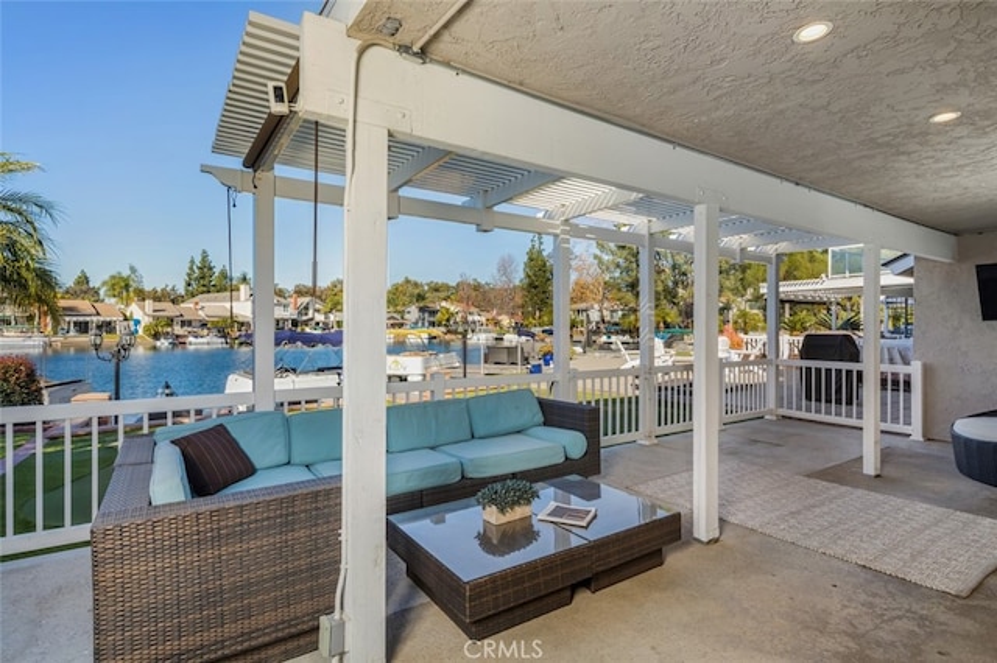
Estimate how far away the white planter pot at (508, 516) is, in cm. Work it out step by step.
Endpoints: (481, 515), (531, 514)
Physical size ≈ 27.8 cm
Size in the image = sqrt((531 - 481)^2 + (515 - 514)^2) = 50 px
Focal length ≈ 500 px
Depth = focal length * physical size / size in the image = 500 * 27.8 / 50 = 278.0 cm
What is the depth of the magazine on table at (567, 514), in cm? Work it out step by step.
Endpoints: (541, 511), (594, 518)
Physical size ≈ 30.7 cm
Size in the image = sqrt((594 - 541)^2 + (518 - 511)^2) = 53 px
Depth = focal length * physical size / size in the image = 500 * 30.7 / 53 = 289.6 cm
